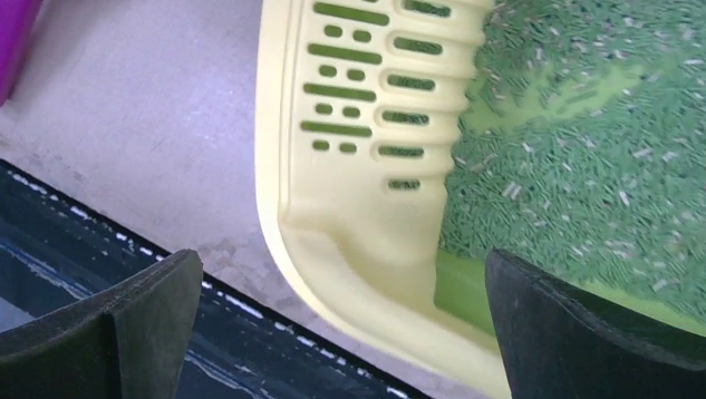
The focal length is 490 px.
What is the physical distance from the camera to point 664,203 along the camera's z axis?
9.21 inches

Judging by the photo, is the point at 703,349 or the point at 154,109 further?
the point at 154,109

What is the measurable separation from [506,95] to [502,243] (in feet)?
0.256

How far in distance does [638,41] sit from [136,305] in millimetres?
229

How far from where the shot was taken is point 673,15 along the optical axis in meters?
0.211

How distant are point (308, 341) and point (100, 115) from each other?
19.9cm

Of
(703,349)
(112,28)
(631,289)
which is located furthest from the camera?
(112,28)

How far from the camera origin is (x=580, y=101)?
0.233 meters

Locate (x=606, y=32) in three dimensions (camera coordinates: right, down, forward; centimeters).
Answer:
(11.4, -7.5, 22.0)

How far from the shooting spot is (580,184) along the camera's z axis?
242 millimetres

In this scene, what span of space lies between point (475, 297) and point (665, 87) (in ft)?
0.454

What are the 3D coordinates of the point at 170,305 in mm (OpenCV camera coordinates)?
(-46, 27, 121)

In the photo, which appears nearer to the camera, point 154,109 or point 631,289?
point 631,289

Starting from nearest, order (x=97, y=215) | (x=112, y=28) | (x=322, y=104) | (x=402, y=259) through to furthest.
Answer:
(x=322, y=104)
(x=402, y=259)
(x=112, y=28)
(x=97, y=215)

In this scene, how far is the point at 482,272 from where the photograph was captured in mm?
268

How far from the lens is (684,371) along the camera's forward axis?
6.2 cm

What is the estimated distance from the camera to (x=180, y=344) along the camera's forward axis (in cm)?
12.9

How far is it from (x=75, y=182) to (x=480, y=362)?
296mm

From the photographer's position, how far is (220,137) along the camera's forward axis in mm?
291

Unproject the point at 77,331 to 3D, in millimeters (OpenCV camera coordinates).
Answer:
(-48, 23, 82)

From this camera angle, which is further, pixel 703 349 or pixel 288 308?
pixel 288 308

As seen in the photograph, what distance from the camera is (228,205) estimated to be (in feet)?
0.999

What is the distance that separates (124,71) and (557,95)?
24.7cm
